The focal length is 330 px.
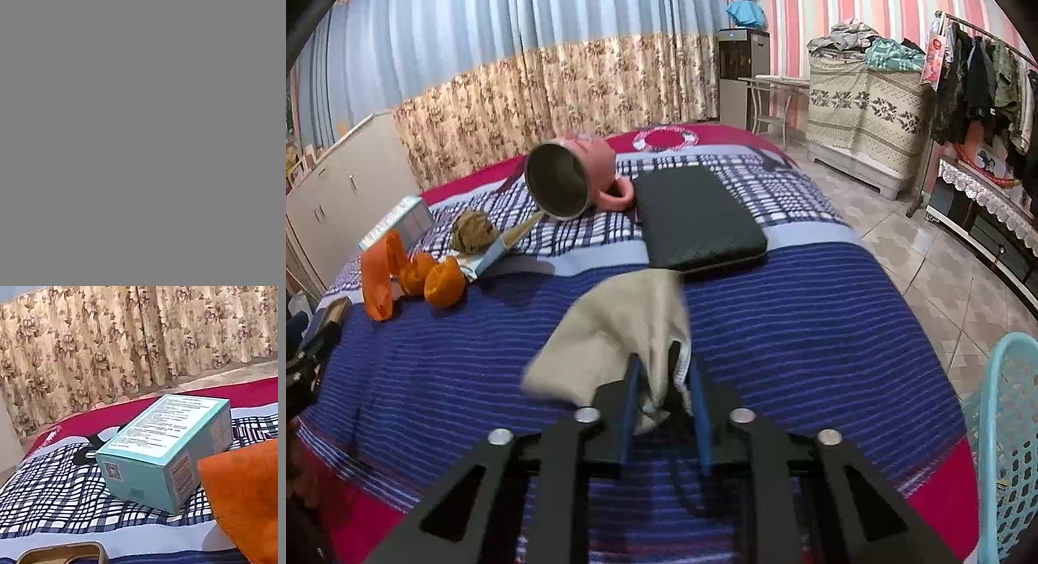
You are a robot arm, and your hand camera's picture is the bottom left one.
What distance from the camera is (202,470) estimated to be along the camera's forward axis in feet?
0.603

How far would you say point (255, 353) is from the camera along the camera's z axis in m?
2.491

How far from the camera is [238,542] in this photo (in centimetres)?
16.2

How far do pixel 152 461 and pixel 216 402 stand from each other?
0.301 feet

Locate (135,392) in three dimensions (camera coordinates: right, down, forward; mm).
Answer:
(-32, -229, 2344)

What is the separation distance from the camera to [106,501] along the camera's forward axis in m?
0.265

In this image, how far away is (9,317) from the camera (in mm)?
1979

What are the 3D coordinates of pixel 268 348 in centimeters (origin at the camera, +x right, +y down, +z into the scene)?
(100.6, -65.2, 248.7)

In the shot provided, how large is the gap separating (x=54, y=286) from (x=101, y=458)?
2053 millimetres

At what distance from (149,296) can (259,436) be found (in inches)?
81.23

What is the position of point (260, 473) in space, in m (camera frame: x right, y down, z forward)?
(0.066, 0.026, 0.170)

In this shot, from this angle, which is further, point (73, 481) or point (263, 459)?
point (73, 481)

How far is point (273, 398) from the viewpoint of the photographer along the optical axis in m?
0.350

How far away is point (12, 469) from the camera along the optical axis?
70.07 inches

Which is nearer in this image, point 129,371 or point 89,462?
point 89,462

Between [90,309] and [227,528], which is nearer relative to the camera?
[227,528]

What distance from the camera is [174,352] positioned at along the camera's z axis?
2.341 m

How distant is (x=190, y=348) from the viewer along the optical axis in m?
2.365

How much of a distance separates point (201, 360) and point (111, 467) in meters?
2.273

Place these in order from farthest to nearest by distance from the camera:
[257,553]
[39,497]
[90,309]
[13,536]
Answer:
[90,309]
[39,497]
[13,536]
[257,553]

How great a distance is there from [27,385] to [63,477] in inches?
76.99

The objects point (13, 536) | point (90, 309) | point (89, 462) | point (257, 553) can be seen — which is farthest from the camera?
point (90, 309)

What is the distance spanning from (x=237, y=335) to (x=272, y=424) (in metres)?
2.297
